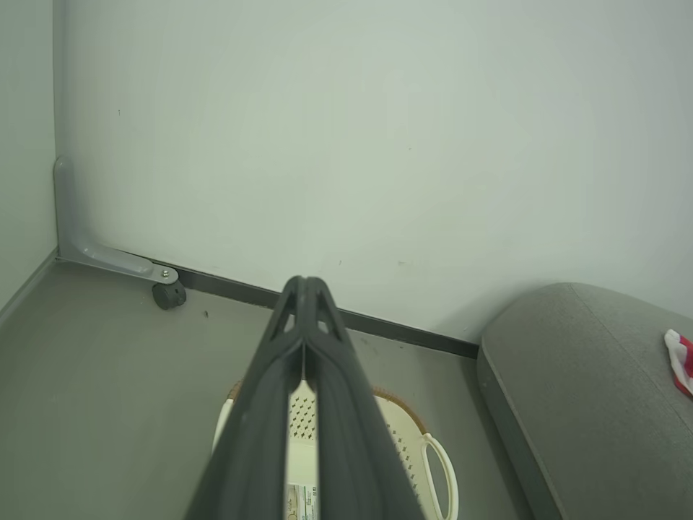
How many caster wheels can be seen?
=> One caster wheel.
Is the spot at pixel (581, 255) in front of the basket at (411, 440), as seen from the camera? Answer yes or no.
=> No.
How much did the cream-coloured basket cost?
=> Can't tell from the photo.
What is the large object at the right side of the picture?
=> It is a grey, fabric-covered piece of furniture that looks like part of a sofa.
